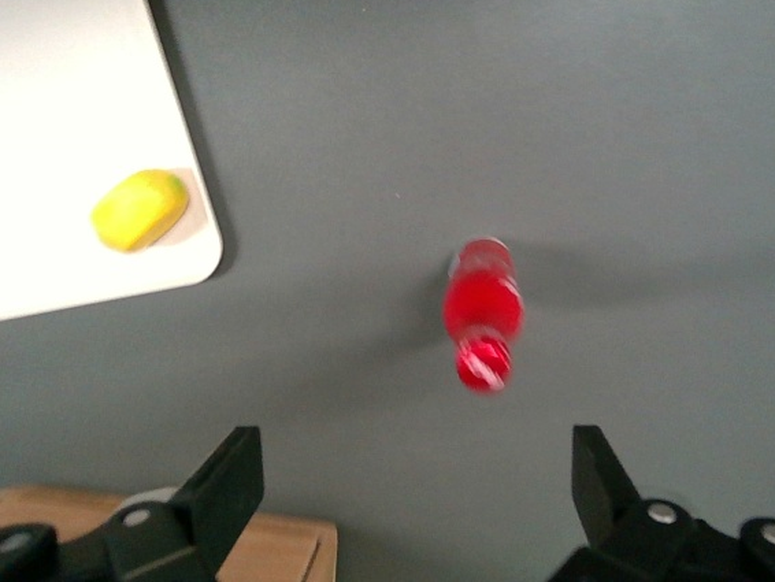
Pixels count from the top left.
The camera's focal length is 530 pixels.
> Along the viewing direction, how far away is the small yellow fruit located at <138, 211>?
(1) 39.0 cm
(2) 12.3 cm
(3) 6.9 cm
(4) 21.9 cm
(1) 39.0 cm
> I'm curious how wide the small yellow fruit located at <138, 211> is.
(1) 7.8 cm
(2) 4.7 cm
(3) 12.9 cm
(2) 4.7 cm
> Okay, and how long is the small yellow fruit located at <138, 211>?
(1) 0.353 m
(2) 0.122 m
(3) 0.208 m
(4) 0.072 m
(4) 0.072 m
